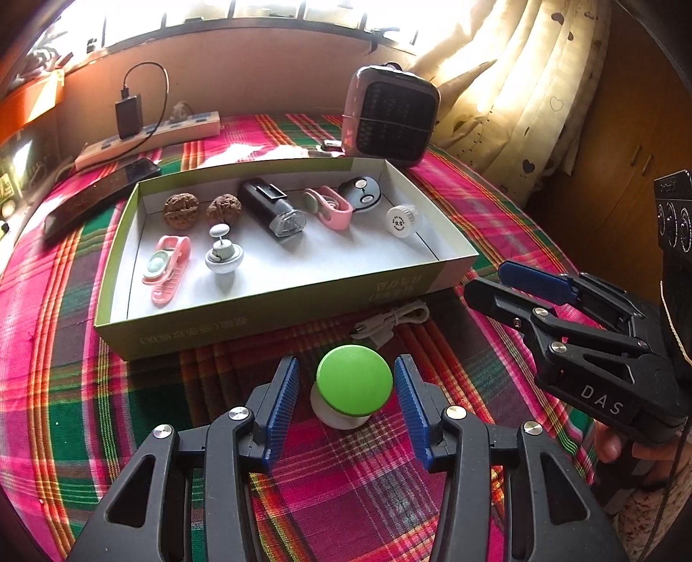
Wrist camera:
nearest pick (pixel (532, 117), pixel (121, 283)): pixel (121, 283)
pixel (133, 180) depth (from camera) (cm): 20
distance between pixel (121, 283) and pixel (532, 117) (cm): 96
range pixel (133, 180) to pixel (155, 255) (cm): 16
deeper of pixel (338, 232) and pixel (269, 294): pixel (338, 232)
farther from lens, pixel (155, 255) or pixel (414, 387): pixel (155, 255)
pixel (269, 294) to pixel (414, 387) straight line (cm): 7
